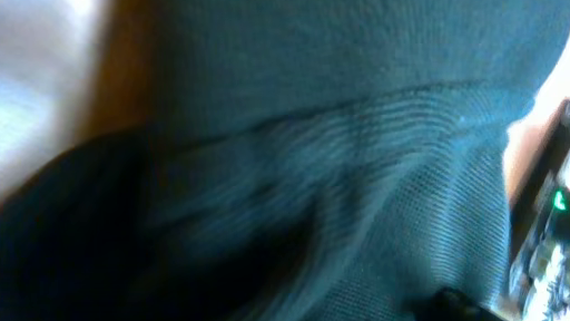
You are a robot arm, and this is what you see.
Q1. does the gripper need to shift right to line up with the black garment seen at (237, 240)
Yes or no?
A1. no

